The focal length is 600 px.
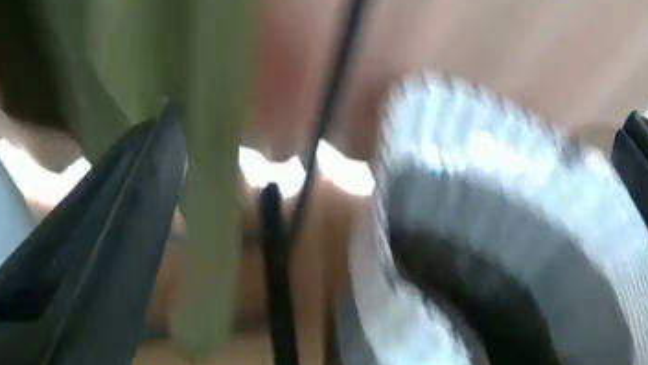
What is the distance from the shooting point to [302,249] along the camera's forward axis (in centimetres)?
95.9

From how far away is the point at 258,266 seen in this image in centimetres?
93.5

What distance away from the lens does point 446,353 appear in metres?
0.574

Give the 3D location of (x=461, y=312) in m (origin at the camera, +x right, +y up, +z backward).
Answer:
(0.220, -0.207, -0.948)

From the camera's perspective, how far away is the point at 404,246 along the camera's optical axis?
0.953 metres

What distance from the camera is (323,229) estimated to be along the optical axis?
98.0cm

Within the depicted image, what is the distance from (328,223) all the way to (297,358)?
0.218 metres

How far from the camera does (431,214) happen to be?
934mm

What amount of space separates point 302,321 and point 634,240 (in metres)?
0.480

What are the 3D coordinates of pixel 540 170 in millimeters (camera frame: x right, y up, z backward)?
(286, 16, -771)

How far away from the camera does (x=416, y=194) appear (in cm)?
90.7

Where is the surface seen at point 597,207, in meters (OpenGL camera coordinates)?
(0.345, -0.032, -0.731)

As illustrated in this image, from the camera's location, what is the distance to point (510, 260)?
0.925 m

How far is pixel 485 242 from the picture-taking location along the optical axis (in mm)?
938
